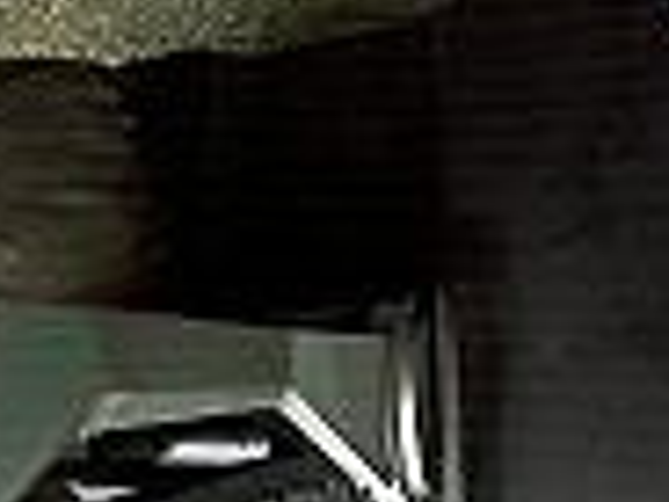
the point at (643, 323) camera depth	36 cm
the point at (556, 294) depth estimate	38 cm
the point at (665, 207) camera depth	38 cm
